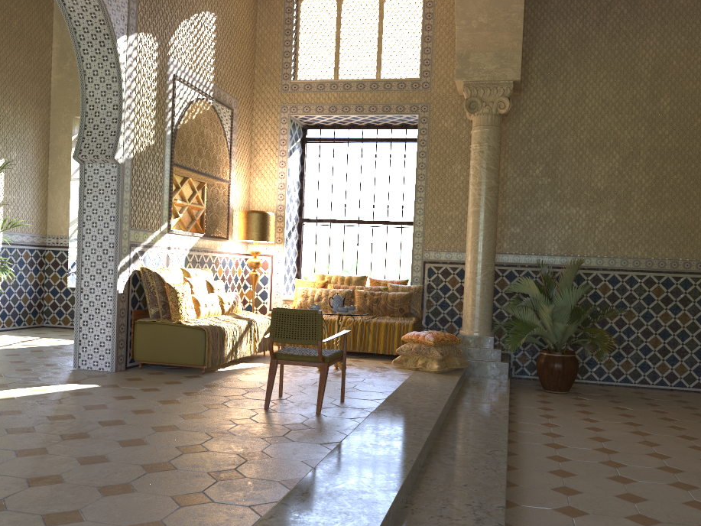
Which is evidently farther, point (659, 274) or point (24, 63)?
point (24, 63)

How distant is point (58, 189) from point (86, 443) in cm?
1142

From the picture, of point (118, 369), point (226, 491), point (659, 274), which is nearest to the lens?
point (226, 491)

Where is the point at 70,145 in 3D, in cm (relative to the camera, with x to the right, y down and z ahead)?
(-654, -274, 1609)

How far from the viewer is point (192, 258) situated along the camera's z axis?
1247 centimetres

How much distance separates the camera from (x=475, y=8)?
12.3m

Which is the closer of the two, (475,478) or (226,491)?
(226,491)

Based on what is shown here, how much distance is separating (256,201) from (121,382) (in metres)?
6.51

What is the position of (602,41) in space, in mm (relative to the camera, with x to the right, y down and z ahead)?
(4923, -4326, 13336)

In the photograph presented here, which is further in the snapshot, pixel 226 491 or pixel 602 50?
pixel 602 50

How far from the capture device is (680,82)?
1299 cm

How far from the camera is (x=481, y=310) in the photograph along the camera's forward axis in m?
12.9

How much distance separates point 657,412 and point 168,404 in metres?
7.57

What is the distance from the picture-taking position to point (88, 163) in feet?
33.7

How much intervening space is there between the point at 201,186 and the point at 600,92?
316 inches

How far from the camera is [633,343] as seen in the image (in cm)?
1307

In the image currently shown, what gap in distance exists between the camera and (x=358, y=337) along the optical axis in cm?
1297

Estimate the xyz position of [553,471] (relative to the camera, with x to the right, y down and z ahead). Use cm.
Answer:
(218, 223, 714)

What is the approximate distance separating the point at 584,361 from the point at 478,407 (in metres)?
4.66

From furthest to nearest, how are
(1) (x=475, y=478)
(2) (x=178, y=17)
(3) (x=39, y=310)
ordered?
(3) (x=39, y=310)
(2) (x=178, y=17)
(1) (x=475, y=478)

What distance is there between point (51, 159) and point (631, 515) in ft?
48.6

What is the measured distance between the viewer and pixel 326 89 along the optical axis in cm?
1465

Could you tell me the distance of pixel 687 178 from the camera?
509 inches
